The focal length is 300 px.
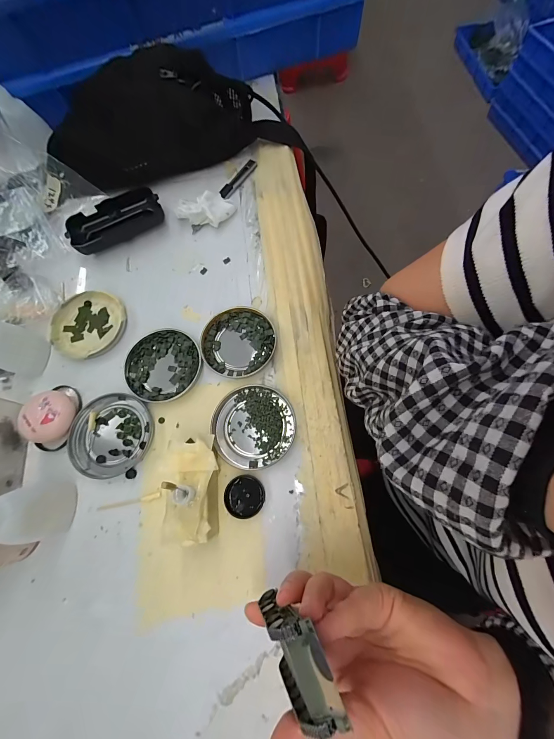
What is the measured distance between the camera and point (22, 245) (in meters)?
0.370

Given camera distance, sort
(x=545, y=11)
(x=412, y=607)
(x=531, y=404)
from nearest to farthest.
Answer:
(x=531, y=404), (x=412, y=607), (x=545, y=11)

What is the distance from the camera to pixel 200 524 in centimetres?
23.9

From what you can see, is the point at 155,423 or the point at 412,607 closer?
the point at 412,607

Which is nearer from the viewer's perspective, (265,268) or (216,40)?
(265,268)

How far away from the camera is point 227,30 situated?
1.301 feet

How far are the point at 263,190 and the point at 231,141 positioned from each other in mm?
78

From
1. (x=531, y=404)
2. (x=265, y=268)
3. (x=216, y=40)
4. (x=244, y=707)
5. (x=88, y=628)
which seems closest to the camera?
(x=531, y=404)

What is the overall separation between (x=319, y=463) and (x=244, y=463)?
0.071m

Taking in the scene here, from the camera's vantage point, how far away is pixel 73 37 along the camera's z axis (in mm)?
368

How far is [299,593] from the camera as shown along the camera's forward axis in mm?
185

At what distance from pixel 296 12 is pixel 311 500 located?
0.620 metres

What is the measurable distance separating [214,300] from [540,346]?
295 millimetres

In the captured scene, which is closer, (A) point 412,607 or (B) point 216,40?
(A) point 412,607

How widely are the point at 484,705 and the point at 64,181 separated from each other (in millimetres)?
610

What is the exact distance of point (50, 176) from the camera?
1.277ft

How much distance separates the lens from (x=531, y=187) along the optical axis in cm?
15.8

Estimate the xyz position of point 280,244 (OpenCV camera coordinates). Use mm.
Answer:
(6, -150, 356)

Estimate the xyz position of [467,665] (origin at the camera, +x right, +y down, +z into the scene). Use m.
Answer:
(0.108, 0.167, 0.163)

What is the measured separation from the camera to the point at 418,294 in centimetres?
21.8

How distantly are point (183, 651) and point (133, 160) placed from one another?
20.70 inches

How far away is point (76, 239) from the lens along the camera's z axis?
0.373 meters

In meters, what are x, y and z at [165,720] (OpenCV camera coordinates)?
(-0.084, 0.268, 0.233)
